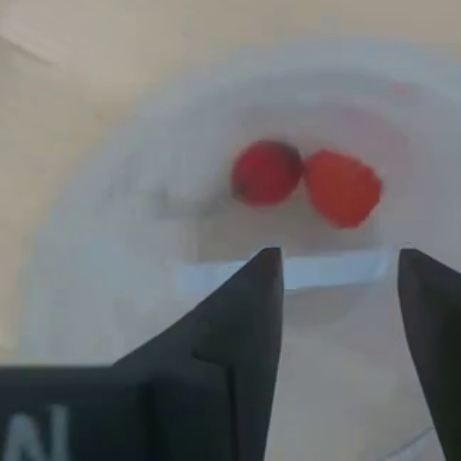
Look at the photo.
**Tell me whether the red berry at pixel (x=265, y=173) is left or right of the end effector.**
left

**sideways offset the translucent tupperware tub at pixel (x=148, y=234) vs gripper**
2.4 inches to the left

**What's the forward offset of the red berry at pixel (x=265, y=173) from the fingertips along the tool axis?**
2.0 inches

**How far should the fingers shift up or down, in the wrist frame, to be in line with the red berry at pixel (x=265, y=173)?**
0.4 inches up

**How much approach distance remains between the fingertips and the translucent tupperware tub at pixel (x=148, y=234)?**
1.8 inches

